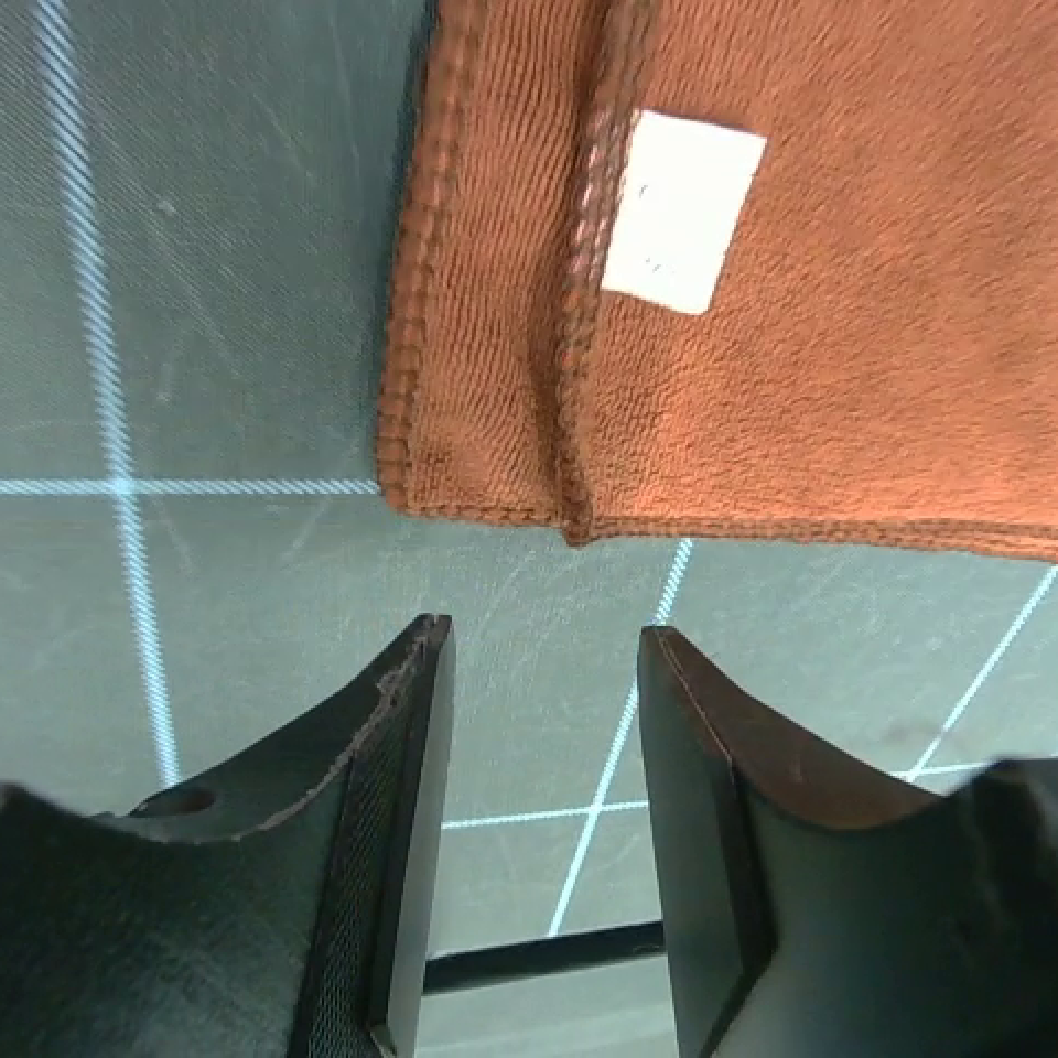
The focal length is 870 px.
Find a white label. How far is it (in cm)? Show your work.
Position in the image: (686, 210)
Edge pixels: (649, 301), (704, 121)
Span in the image = sqrt((704 - 649)^2 + (301 - 121)^2) = 188 px
Actual span ≈ 2.6 cm
Distance = focal length * actual span / span in the image = 870 * 2.6 / 188 = 12.0 cm
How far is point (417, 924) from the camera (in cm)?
11.2
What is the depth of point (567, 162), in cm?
11.8
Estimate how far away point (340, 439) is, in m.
0.145
